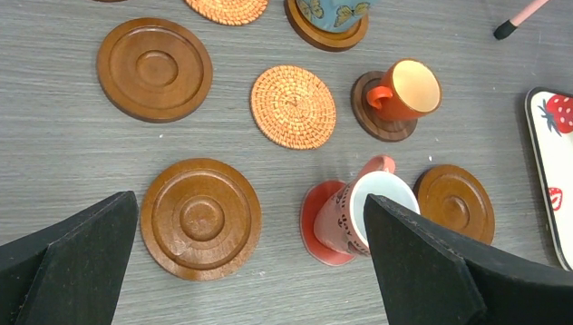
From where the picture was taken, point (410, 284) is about 4.3 in away.
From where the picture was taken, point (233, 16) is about 16.6 in away.
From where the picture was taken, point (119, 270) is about 5.0 in away.
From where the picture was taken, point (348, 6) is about 16.3 in away.
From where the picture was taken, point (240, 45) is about 16.7 in away.
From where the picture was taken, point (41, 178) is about 12.3 in away.
